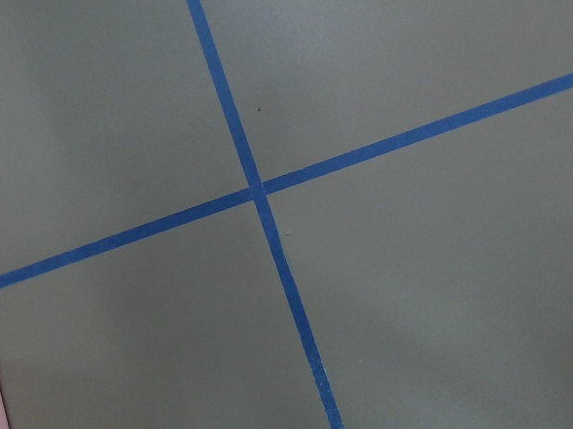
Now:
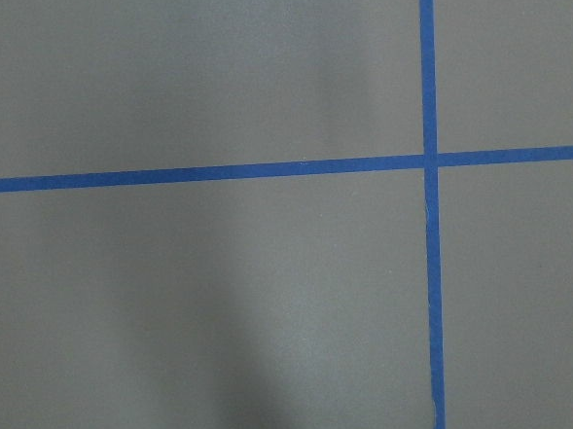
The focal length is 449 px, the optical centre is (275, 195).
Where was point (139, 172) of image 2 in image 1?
[490, 104]
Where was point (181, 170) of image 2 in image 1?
[531, 90]
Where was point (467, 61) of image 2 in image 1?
out of view
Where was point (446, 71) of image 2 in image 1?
out of view
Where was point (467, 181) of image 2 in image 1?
out of view
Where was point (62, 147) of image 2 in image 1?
[409, 101]
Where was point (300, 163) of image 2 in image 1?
out of view
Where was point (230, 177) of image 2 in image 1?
out of view
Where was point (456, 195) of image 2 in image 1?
out of view
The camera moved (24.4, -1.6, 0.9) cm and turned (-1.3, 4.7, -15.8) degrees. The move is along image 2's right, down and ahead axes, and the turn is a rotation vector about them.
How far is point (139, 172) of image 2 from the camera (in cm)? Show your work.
Same point in image 1: (490, 104)
Lens distortion: small
Without the rotation = (490, 104) rotated by (1.3, -4.7, 15.8) degrees = (465, 152)
Parallax in x = 465 - 139 = 326 px
Pixels from centre = 465 - 275 = 190 px
Depth = (focal length × move right - pixels from centre × move ahead) / parallax = (449 × 24.4 - 190 × 0.9) / 326 = (10955.6 - 171) / 326 = 10784.6 / 326 = 33.1 cm
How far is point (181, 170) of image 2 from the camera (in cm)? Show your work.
Same point in image 1: (531, 90)
Lens distortion: small
Without the rotation = (531, 90) rotated by (1.3, -4.7, 15.8) degrees = (505, 150)
Parallax in x = 505 - 181 = 324 px
Pixels from centre = 505 - 275 = 230 px
Depth = (focal length × move right - pixels from centre × move ahead) / parallax = (449 × 24.4 - 230 × 0.9) / 324 = (10955.6 - 207) / 324 = 10748.6 / 324 = 33.2 cm
